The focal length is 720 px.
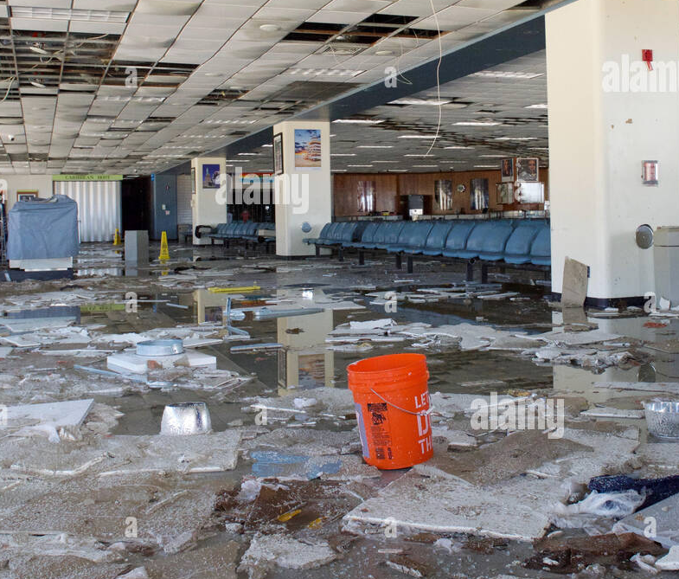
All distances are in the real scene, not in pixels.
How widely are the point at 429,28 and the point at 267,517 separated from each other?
30.6 ft

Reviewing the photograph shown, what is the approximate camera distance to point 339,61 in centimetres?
1227

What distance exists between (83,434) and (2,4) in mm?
7354

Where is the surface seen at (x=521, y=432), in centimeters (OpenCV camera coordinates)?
(80, 63, 337)

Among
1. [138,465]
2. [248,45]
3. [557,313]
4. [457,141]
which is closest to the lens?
[138,465]

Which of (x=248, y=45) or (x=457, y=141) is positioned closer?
(x=248, y=45)

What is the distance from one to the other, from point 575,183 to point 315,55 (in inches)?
197

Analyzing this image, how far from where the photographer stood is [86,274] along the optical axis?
46.1 ft

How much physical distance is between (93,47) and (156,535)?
1023 centimetres

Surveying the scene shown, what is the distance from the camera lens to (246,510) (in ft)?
8.08

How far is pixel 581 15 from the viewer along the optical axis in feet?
29.2

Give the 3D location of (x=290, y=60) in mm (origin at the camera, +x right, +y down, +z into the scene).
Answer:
(-849, -3957, 12127)

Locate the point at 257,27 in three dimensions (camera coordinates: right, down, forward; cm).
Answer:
(-118, -378, 1004)

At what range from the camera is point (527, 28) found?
10.1 m

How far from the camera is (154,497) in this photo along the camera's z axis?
2.54 m

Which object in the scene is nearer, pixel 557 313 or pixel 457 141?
pixel 557 313

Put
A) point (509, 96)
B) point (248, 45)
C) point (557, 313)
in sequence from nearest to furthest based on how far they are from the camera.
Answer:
1. point (557, 313)
2. point (248, 45)
3. point (509, 96)

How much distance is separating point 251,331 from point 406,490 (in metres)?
4.18

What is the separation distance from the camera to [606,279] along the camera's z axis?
8.68 m

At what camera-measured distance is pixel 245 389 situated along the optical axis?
14.0 feet

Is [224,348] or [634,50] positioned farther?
[634,50]

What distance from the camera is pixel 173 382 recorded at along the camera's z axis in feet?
14.8

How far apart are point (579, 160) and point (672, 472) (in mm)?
6725
